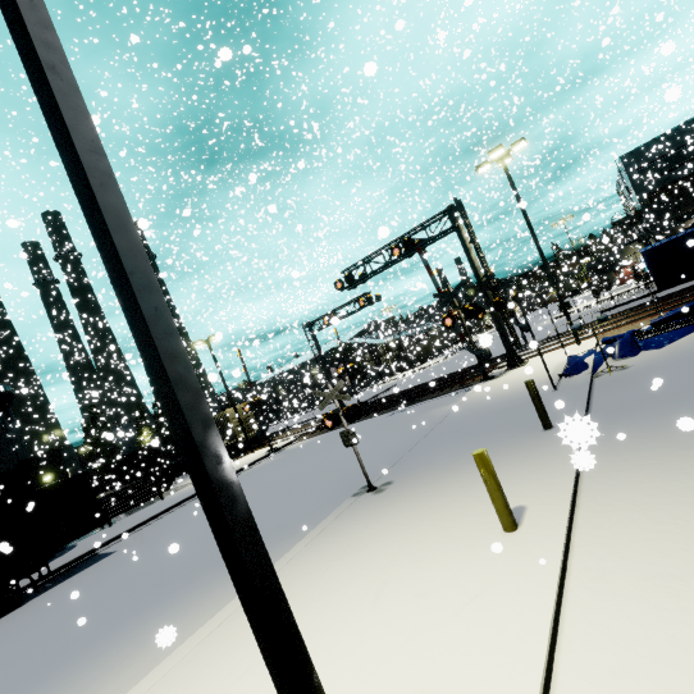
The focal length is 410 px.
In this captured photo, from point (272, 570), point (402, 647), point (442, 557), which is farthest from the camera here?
point (442, 557)

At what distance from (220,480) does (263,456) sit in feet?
87.3

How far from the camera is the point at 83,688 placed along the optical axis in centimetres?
658

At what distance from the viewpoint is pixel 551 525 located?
5162 mm

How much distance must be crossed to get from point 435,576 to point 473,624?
110cm

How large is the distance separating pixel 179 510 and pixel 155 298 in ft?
71.5

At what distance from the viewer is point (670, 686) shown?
2767 mm

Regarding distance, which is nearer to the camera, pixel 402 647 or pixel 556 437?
pixel 402 647

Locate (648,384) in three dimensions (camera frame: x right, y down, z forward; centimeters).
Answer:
(734, 95, 971)

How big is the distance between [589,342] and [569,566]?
55.6 feet

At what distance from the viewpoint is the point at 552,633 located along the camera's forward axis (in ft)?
11.6

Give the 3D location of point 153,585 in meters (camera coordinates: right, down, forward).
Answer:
(-4.99, 6.20, 10.43)

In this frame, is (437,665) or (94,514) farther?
(94,514)

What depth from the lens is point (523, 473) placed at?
719 centimetres

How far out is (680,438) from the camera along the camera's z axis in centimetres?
638

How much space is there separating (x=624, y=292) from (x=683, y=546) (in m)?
47.0

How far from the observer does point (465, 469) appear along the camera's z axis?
8.62 m

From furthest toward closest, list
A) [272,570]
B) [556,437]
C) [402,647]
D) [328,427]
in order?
[328,427], [556,437], [402,647], [272,570]

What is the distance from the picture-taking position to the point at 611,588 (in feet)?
12.8

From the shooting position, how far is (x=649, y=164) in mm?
48912

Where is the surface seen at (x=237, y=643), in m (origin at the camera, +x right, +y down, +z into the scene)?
(-1.50, 4.10, 5.48)

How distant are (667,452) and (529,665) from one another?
15.1 ft

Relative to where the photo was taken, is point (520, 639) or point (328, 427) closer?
point (520, 639)
